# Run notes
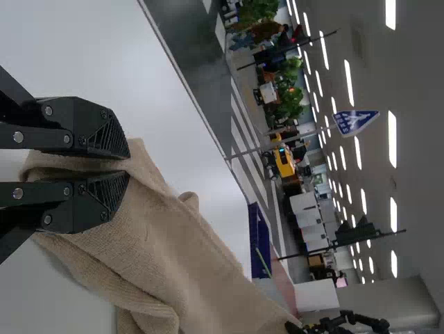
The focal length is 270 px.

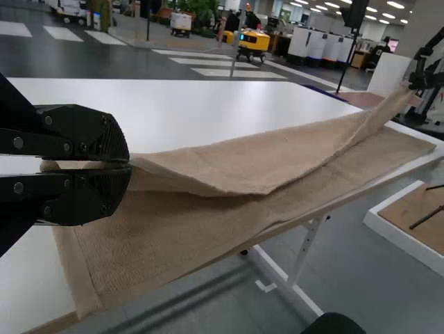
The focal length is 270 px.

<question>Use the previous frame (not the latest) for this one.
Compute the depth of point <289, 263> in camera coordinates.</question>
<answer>The distance between the camera and point <289, 263> comes out to 6.69 m.</answer>
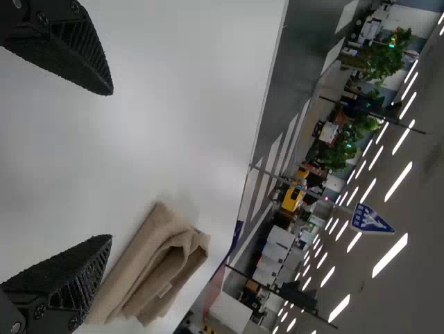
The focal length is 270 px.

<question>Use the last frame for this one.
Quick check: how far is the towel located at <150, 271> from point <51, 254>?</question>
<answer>The 3D distance between the towel located at <150, 271> and point <51, 254> comes to 0.19 m.</answer>
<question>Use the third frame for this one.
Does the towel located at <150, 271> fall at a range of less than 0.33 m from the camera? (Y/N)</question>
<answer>N</answer>
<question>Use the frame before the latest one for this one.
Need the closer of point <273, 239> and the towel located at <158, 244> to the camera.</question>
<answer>Out of point <273, 239> and the towel located at <158, 244>, closest to the camera is the towel located at <158, 244>.</answer>
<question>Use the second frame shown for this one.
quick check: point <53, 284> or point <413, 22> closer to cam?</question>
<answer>Of point <53, 284> and point <413, 22>, the one in front from the camera's view is point <53, 284>.</answer>
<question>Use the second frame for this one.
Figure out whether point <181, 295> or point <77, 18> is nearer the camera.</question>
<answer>For point <77, 18> versus point <181, 295>, closer to the camera is point <181, 295>.</answer>
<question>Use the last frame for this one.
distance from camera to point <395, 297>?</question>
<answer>The depth of point <395, 297> is 4.29 m.</answer>
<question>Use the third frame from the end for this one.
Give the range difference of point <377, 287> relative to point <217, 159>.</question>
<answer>Behind point <217, 159>, at a greater camera distance, sits point <377, 287>, by 5.16 m.</answer>
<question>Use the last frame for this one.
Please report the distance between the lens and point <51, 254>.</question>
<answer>The distance between the lens and point <51, 254> is 0.27 m.</answer>
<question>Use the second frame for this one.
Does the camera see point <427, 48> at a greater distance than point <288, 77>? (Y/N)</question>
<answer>N</answer>
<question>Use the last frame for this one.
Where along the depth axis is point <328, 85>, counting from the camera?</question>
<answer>From where the picture was taken, point <328, 85> is about 7.38 m away.</answer>
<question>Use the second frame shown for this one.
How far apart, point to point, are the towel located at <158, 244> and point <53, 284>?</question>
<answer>A straight line from the towel located at <158, 244> to point <53, 284> would be 0.08 m long.</answer>
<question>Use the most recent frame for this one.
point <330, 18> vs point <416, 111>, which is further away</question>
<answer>Between point <330, 18> and point <416, 111>, the more distant from the lens is point <416, 111>.</answer>
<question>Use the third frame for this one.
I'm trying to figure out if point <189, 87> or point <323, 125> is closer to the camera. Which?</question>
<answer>For point <189, 87> versus point <323, 125>, closer to the camera is point <189, 87>.</answer>
